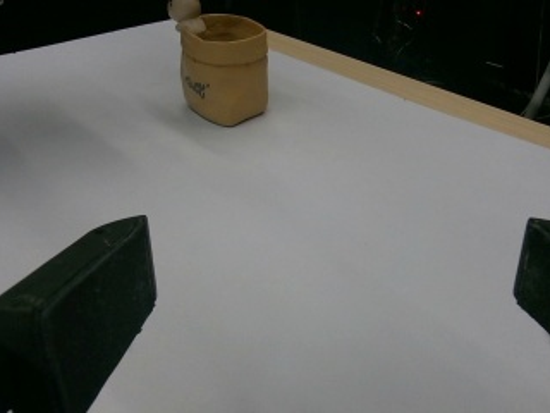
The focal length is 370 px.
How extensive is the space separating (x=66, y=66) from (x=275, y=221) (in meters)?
0.358

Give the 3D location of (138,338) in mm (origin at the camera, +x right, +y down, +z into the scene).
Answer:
(-68, 66, 192)

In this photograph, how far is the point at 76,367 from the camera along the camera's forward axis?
0.213ft

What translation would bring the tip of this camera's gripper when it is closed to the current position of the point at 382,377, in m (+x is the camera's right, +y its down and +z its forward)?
(0.034, 0.075, 0.062)

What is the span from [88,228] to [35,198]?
5.6cm

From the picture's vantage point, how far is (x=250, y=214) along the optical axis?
0.849 feet

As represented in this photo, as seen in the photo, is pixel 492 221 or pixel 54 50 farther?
pixel 54 50

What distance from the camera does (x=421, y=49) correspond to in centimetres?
178.9

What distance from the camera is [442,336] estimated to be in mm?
187

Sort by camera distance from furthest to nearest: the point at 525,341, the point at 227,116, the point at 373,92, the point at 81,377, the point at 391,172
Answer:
1. the point at 373,92
2. the point at 227,116
3. the point at 391,172
4. the point at 525,341
5. the point at 81,377

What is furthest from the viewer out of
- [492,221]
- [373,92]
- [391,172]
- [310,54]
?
[310,54]

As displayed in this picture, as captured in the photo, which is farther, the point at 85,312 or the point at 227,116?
the point at 227,116

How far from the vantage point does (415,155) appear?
309mm

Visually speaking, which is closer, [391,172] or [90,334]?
[90,334]

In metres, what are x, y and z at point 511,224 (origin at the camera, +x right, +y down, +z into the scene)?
(0.163, 0.012, 0.245)

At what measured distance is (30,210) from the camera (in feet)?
0.871

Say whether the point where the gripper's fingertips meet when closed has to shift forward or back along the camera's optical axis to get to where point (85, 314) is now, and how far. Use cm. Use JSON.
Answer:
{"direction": "back", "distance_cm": 4.4}

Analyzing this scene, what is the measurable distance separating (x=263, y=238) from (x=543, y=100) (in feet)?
5.080

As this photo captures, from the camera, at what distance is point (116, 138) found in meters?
0.333

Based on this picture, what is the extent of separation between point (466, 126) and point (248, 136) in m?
0.207

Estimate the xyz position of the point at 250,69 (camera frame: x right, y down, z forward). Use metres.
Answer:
(-0.021, -0.116, 0.318)

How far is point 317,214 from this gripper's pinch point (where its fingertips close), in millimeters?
146

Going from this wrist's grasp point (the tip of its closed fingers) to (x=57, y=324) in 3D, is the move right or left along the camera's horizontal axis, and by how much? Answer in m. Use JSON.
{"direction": "left", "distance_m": 0.051}

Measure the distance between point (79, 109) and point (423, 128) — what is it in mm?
330

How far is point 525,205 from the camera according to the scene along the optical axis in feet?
0.852

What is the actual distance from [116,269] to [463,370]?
0.558ft

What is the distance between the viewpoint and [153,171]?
29.7 centimetres
